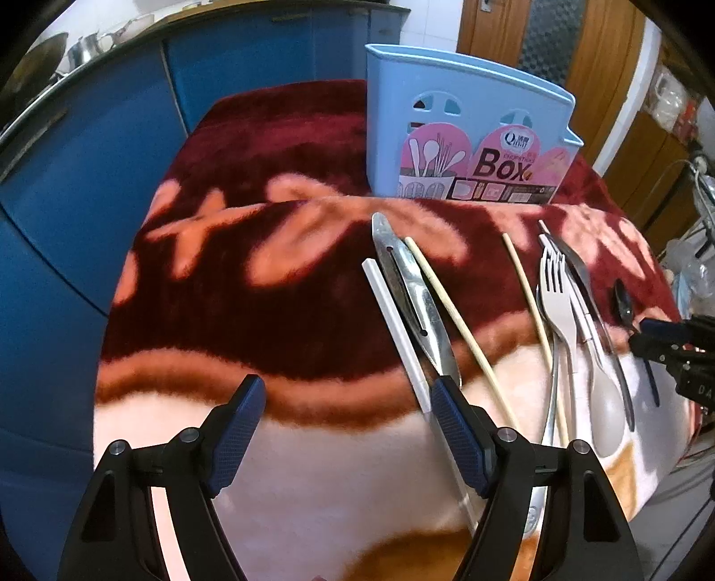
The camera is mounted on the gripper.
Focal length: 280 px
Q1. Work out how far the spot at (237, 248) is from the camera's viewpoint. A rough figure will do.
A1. 163 mm

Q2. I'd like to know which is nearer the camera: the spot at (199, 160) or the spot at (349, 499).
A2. the spot at (349, 499)

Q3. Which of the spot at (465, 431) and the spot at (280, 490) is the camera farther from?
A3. the spot at (280, 490)

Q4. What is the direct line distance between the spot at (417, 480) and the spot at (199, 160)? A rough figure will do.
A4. 316 mm

